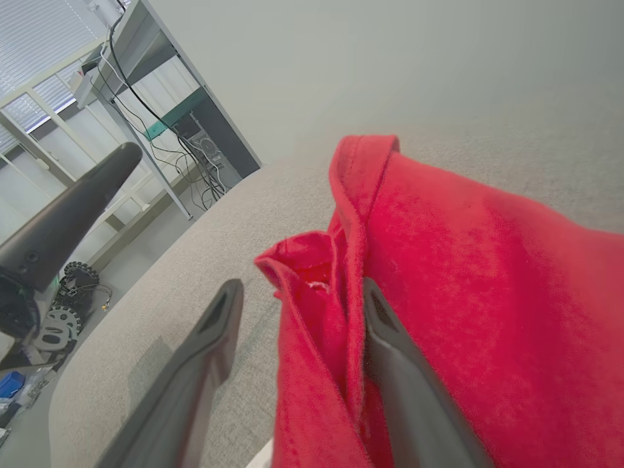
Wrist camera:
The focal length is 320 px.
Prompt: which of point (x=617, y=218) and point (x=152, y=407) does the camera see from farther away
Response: Point (x=617, y=218) sits farther back.

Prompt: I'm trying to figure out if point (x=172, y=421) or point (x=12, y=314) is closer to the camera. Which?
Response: Point (x=172, y=421) is closest.

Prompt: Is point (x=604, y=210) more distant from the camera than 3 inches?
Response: yes

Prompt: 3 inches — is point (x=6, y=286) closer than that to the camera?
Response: no

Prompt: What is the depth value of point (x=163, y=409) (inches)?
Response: Roughly 2.3 inches from the viewpoint.

